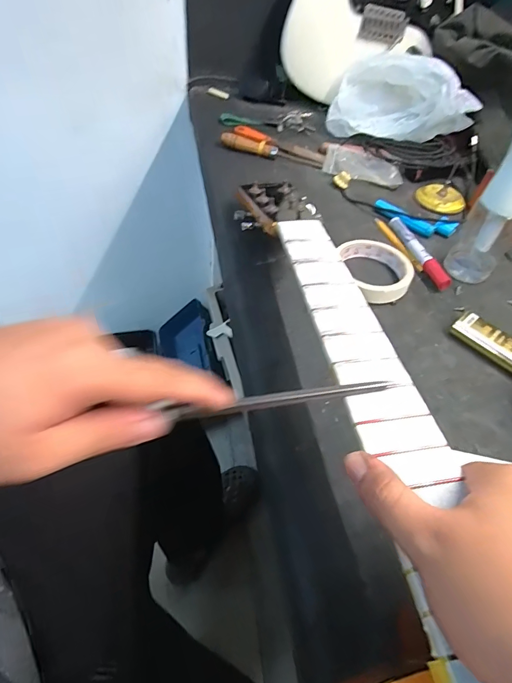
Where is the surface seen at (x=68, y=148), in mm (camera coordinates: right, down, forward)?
(-675, -692, 1443)

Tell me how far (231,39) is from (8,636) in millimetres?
996

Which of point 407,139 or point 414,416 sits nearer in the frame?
point 414,416

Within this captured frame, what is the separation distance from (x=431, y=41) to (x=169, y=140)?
54.2 cm

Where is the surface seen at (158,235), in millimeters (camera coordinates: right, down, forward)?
(-264, -287, 1090)

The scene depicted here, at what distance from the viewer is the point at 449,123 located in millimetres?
668

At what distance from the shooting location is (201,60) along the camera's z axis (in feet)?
2.749

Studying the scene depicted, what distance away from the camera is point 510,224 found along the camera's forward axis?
458mm

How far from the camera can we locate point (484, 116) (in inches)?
25.41

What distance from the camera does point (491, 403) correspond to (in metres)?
0.378

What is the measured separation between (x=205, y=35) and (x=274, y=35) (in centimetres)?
13.9

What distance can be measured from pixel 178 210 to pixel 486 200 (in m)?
0.770

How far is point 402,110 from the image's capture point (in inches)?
27.00

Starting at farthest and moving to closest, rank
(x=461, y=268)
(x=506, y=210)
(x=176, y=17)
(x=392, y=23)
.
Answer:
1. (x=176, y=17)
2. (x=392, y=23)
3. (x=461, y=268)
4. (x=506, y=210)

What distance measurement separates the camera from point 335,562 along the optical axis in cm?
29.7

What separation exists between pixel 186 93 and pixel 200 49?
88 mm

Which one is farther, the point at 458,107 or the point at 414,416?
the point at 458,107

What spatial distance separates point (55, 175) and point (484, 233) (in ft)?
5.320

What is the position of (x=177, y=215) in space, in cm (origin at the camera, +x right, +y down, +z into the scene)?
(-20.5, -32.6, 104.4)

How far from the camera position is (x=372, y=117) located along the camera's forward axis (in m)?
0.692

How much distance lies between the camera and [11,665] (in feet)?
0.964

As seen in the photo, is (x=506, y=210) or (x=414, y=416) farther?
(x=506, y=210)

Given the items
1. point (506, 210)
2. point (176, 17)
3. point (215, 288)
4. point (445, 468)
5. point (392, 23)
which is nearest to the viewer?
point (445, 468)
